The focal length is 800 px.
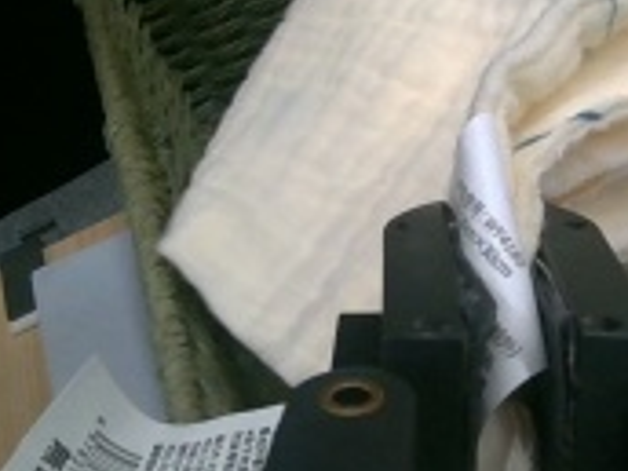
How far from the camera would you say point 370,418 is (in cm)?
6.8

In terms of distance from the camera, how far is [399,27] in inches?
6.38

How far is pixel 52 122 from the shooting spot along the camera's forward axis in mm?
1153

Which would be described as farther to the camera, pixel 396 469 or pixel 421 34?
pixel 421 34

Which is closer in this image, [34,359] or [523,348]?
[523,348]

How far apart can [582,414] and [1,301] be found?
354 millimetres

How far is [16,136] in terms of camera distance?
116.0cm

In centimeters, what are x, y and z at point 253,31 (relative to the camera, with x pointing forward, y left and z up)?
(35.7, 2.5, 9.1)

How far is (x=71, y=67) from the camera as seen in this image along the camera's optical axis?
108.7 cm

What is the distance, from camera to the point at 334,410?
0.069m

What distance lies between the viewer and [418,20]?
161 mm

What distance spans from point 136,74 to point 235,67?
0.106 m

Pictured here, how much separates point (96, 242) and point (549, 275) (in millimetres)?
317

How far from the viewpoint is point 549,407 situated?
79mm

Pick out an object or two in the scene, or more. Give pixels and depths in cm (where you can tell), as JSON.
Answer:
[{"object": "loose barcode tag", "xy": [122, 465]}, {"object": "white printed care label", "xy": [494, 264], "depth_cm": 9.0}]

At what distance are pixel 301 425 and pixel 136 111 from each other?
0.167 metres

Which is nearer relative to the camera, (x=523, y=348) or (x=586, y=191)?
(x=523, y=348)

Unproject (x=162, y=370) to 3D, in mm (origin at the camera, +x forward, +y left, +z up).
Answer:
(143, 26, -23)
